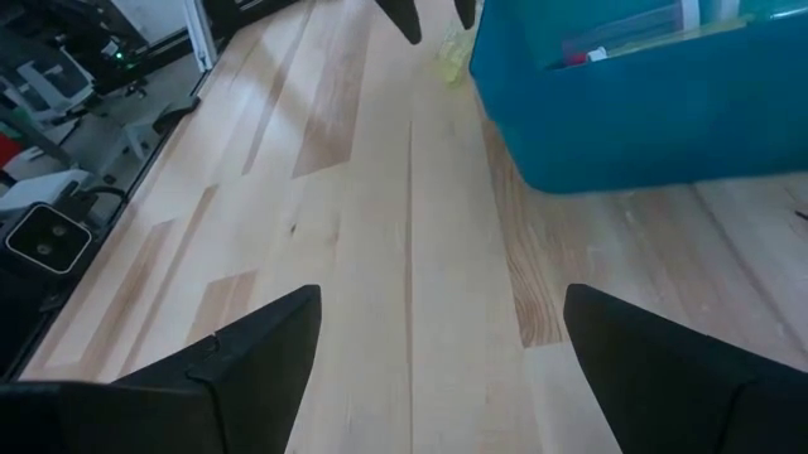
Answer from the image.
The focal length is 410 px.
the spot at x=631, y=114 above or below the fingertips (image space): above
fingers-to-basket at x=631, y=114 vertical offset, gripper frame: up 43 millimeters
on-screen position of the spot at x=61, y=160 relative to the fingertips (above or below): above
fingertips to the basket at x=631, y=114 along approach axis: 53 millimeters
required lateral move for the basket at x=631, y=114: right
